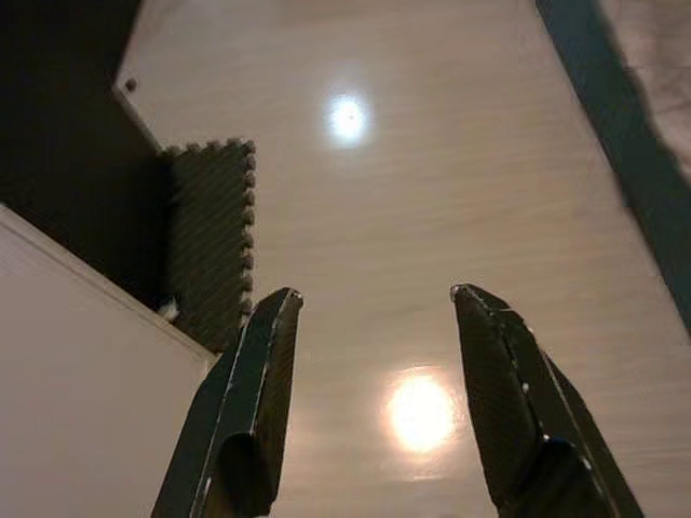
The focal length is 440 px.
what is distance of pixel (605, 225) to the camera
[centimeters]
91.9 centimeters
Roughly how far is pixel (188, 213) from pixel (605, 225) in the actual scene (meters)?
0.914 meters
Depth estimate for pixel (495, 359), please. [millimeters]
84 millimeters
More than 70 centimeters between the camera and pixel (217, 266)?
yes
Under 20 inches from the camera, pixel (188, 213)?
no
